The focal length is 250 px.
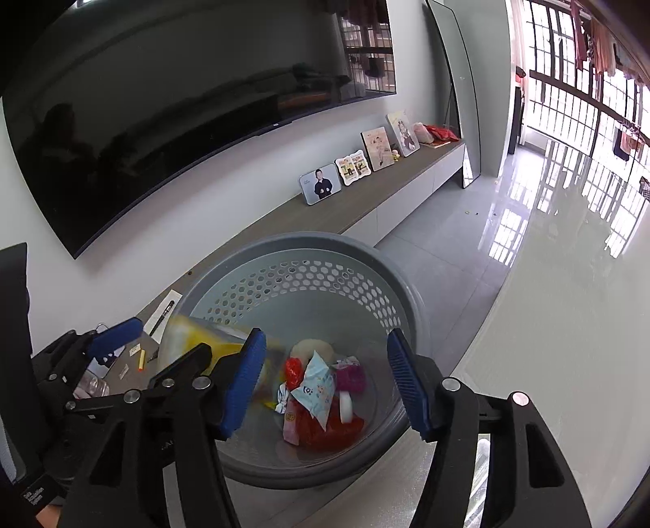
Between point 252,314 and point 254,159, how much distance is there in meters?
0.651

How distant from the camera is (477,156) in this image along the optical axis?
160.8 cm

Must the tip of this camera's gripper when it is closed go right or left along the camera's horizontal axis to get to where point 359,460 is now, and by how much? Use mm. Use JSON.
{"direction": "right", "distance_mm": 20}

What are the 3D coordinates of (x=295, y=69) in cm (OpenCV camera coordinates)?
(-9.8, -66.7, 59.3)

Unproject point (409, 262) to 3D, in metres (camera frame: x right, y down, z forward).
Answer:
(0.412, -0.070, 1.185)

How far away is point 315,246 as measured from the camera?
0.912 feet

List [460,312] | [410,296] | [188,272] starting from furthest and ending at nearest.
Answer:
[460,312]
[188,272]
[410,296]

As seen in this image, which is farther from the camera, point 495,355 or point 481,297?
point 481,297

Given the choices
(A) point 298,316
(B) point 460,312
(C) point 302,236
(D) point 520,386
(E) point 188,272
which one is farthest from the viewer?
(B) point 460,312

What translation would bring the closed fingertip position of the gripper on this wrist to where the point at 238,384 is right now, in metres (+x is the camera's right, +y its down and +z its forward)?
(-0.033, 0.002, -0.048)

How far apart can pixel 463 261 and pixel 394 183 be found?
0.555m

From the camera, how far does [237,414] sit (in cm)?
7.4

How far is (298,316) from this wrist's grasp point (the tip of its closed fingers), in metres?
0.227

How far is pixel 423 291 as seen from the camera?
1070mm

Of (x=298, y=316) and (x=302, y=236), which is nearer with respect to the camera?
(x=302, y=236)

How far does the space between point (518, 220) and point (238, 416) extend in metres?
1.895

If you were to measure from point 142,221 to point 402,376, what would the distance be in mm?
803

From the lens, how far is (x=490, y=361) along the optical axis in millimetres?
135

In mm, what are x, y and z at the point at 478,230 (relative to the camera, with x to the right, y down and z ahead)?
(925, -284, 1288)

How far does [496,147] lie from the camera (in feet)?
4.946

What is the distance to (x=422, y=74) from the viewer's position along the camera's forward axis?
3.626 feet

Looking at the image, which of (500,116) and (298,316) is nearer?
(298,316)

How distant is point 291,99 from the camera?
2.143 ft

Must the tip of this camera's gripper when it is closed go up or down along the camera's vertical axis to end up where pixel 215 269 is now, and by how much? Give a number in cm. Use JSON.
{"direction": "up", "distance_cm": 4.5}

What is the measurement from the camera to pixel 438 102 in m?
1.368

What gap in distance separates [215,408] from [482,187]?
83.10 inches

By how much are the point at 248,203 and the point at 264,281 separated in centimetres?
63.4
